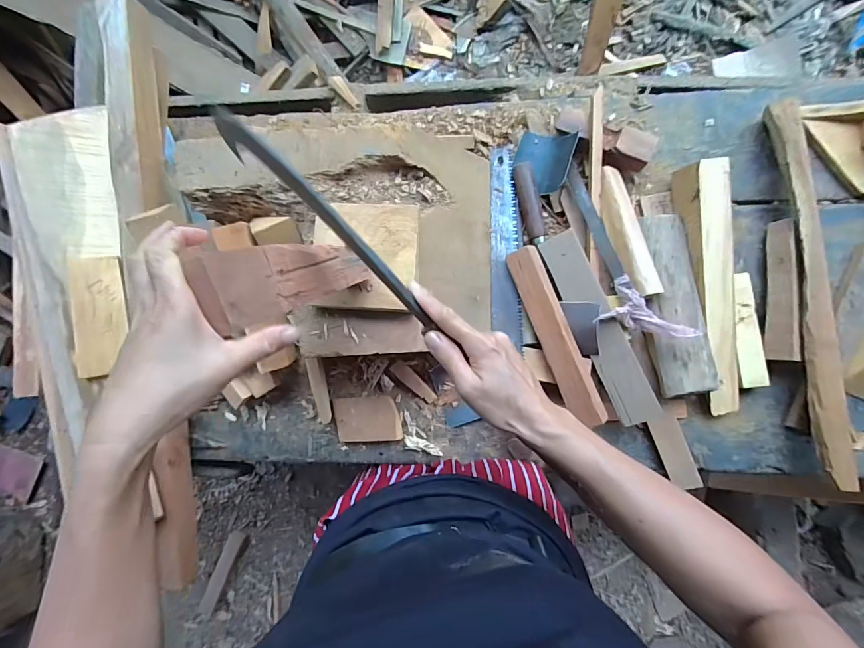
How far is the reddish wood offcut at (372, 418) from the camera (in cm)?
66.7
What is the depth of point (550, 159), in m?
0.61
